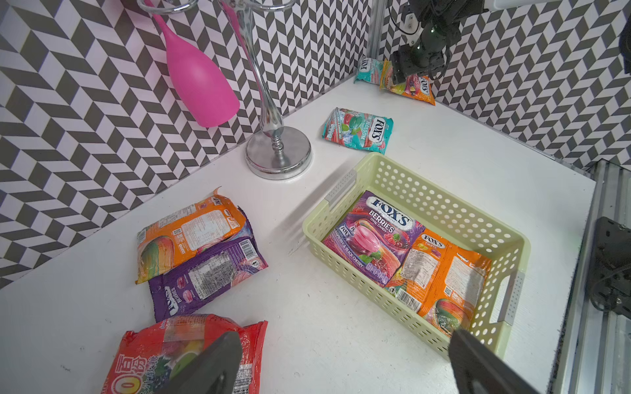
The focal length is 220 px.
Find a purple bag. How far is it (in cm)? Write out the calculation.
Pixel: (200, 279)
Endpoints: (193, 257), (217, 296)
Size in pixels = sqrt((217 - 193)**2 + (296 - 257)**2) = 46 px
Real size ~ 7.2 cm
Distance = focal length * real size / size in pixels = 220 * 7.2 / 46 = 34.4 cm
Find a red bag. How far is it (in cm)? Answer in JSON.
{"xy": [156, 350], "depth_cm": 26.3}
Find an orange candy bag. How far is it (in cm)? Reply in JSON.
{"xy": [204, 223], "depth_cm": 36.4}
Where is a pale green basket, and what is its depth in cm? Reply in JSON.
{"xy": [456, 220], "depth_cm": 38.7}
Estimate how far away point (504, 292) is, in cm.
33.5
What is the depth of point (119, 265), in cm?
37.4
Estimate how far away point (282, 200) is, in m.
0.45
